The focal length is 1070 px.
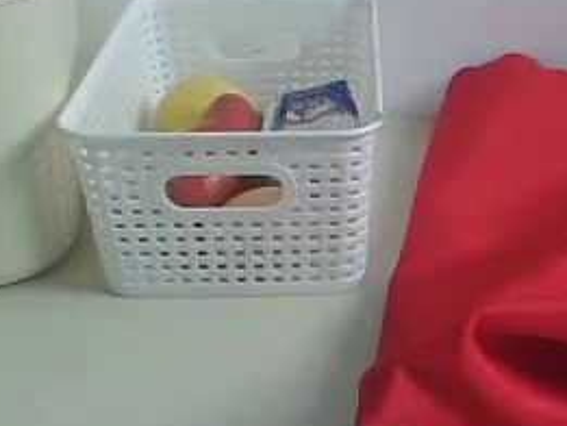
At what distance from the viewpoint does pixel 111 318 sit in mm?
510

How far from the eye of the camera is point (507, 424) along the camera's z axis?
0.361m

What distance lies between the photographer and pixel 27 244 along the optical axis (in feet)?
1.733

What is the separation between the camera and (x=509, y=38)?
2.228 feet

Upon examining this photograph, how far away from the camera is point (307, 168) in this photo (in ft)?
1.586

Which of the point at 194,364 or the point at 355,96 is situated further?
the point at 355,96

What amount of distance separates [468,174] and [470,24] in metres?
0.145

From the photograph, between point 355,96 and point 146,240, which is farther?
point 355,96

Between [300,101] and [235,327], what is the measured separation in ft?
0.516

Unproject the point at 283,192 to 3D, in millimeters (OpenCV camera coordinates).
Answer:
(0, -9, 496)

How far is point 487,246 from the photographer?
0.514m

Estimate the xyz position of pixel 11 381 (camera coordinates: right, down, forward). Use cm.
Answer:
(-11.4, 7.1, 46.7)

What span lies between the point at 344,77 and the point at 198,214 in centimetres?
20.4

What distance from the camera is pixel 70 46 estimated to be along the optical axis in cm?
53.0

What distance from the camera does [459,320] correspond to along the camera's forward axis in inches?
14.55

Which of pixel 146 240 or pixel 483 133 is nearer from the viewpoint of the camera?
pixel 146 240

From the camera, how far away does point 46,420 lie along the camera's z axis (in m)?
0.443

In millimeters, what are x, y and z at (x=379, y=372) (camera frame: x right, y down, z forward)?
(34, 57, 379)

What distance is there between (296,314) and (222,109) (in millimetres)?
130

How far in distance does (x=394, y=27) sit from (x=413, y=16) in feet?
0.048

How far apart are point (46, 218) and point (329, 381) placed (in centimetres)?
16.5
